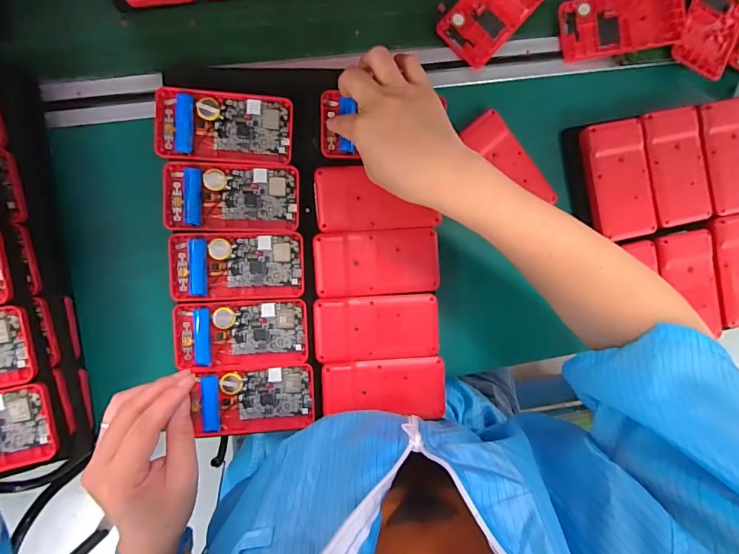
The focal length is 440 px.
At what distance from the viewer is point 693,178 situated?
18.44 inches

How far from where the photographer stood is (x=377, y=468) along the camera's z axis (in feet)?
1.06

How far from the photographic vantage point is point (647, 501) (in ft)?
0.86

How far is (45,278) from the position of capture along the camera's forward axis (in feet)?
1.25

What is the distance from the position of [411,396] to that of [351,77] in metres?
0.29

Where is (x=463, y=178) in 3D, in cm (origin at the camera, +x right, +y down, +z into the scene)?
(6.9, -7.3, 32.7)

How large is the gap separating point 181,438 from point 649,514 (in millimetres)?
312

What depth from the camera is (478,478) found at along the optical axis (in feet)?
0.89

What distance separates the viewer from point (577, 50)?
0.46 metres

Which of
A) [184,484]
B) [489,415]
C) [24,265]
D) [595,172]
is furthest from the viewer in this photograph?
[489,415]

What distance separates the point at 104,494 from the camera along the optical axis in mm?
297

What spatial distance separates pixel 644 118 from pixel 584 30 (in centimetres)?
11.0

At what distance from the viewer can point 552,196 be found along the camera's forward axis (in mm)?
467

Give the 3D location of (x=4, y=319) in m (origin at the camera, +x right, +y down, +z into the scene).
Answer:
(-0.285, 0.033, 0.348)

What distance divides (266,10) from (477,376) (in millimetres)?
519

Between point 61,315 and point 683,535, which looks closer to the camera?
point 683,535

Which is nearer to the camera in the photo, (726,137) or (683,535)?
(683,535)

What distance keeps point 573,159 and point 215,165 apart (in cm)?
36.6

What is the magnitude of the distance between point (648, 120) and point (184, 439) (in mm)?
528

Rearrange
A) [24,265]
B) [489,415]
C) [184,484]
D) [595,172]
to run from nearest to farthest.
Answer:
[184,484] → [24,265] → [595,172] → [489,415]

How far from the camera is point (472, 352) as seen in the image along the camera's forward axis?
51.6cm

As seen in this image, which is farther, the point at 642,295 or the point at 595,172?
the point at 595,172

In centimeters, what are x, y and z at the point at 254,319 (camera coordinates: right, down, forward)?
(-11.0, 4.1, 42.3)
